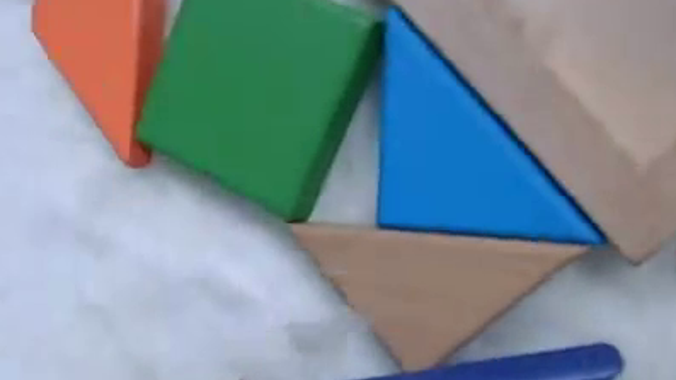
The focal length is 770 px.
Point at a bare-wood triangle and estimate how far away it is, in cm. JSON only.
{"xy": [429, 287], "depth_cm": 11.9}
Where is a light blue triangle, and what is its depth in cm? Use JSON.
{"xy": [464, 150], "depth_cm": 11.5}
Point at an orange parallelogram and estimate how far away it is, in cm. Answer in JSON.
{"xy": [97, 7], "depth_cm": 13.7}
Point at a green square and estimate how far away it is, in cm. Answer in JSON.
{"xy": [261, 80], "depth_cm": 12.5}
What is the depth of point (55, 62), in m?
0.145
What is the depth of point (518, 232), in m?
0.113
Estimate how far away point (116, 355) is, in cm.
15.4
